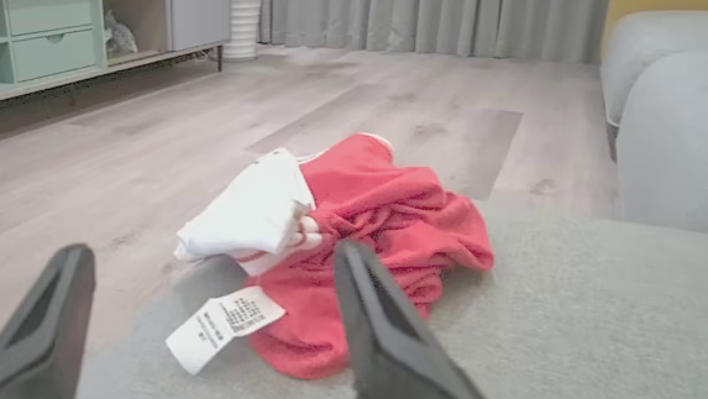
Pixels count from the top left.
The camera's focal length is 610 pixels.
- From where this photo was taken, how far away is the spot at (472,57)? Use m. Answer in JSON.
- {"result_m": 3.79}
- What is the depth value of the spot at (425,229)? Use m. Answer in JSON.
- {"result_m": 0.36}
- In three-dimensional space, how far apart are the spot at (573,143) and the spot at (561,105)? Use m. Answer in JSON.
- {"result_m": 0.56}
